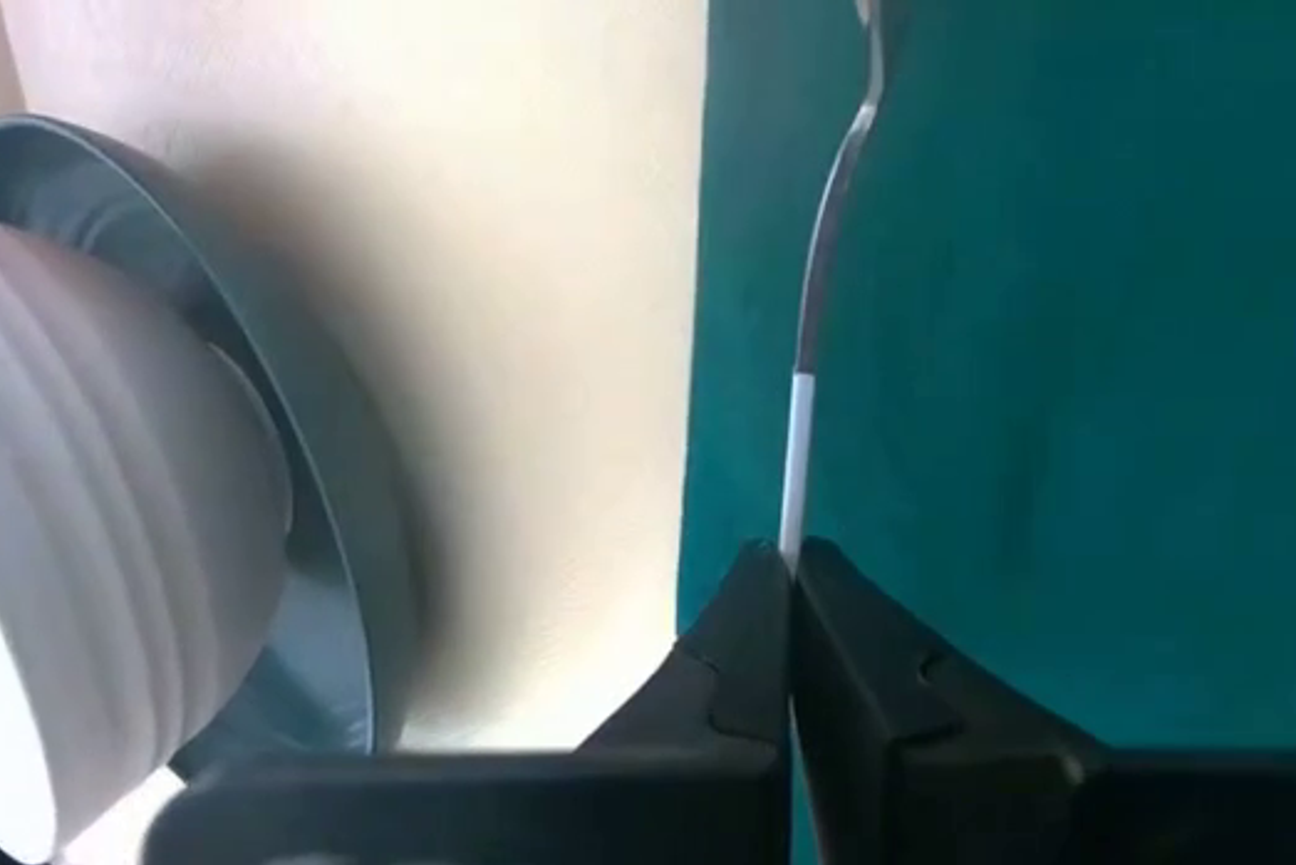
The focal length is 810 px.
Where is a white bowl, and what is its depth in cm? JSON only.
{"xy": [105, 459], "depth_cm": 15.2}
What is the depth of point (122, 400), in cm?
15.9
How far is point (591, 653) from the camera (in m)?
0.174
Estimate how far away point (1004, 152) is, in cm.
9.2
